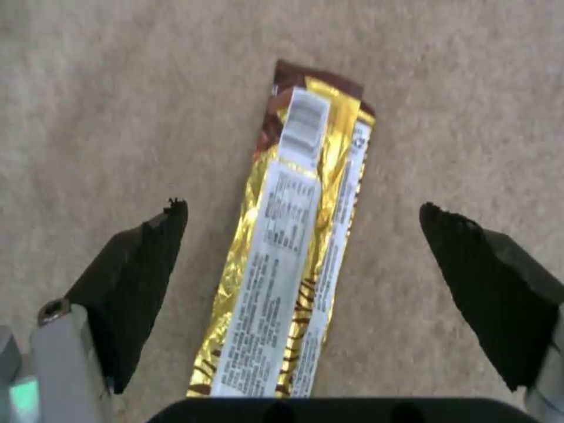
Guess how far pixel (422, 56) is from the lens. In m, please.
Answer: around 0.219 metres
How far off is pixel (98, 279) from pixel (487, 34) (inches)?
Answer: around 11.6 inches
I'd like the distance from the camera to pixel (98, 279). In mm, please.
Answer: around 75 millimetres
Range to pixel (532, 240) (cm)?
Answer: around 22.1 centimetres
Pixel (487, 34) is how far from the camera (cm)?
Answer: around 23.2 centimetres
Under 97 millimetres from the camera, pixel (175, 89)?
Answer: no
